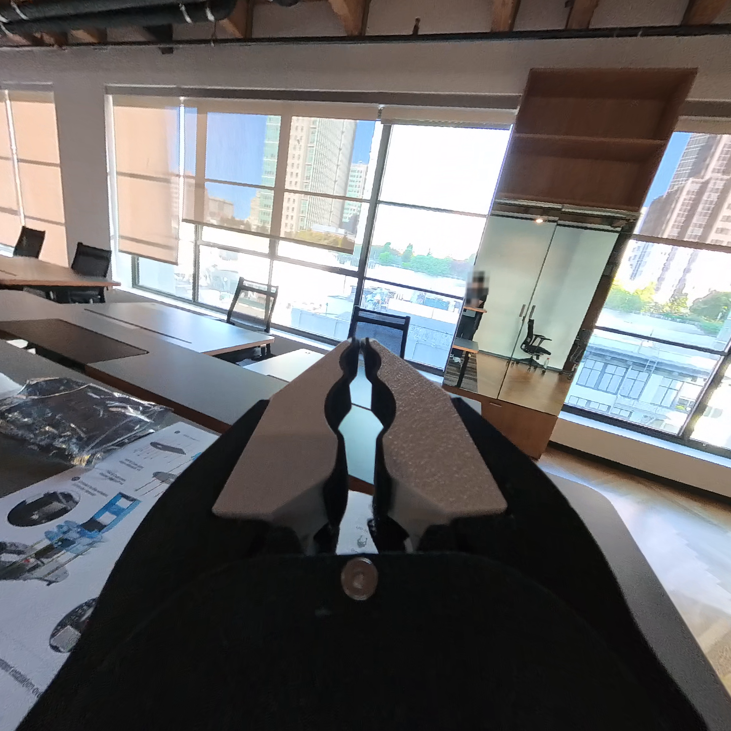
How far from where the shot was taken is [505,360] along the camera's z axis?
2.556 metres

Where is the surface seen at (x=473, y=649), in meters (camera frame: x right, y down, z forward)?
(0.015, 0.040, 0.043)

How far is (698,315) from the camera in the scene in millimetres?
2565

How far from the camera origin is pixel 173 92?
3522mm

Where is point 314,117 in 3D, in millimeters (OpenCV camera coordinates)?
(-547, -2647, 3273)

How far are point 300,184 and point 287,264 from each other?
906 mm

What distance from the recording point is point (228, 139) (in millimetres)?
3665

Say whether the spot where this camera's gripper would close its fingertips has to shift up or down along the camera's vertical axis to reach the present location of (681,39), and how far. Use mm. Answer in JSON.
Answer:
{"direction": "up", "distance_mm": 2107}

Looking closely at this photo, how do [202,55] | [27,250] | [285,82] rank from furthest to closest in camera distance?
[27,250] → [202,55] → [285,82]

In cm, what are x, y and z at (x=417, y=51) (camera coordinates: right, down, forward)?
(43.4, -264.0, 258.2)

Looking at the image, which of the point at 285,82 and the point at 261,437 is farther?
the point at 285,82

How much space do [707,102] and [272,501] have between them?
361.5 centimetres

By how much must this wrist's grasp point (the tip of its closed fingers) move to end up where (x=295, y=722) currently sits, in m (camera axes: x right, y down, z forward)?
(-0.007, 0.056, -0.116)

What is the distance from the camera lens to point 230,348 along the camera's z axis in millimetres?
1849

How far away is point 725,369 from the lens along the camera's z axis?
8.448ft

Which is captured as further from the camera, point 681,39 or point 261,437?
point 681,39

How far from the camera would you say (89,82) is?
12.513 ft

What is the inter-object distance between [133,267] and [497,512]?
5.934 meters

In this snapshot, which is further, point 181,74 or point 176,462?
point 181,74

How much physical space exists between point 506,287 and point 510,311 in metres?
0.191

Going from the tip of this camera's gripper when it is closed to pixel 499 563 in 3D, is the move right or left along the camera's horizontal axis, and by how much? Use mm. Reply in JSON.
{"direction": "right", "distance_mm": 26}

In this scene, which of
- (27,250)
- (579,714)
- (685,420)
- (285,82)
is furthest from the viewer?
(27,250)

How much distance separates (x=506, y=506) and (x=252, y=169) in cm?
453.0

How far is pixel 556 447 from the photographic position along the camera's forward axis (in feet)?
9.674

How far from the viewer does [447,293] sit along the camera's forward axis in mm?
3246

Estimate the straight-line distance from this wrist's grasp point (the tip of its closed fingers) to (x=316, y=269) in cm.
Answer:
377.4

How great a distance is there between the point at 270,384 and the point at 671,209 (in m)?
3.453
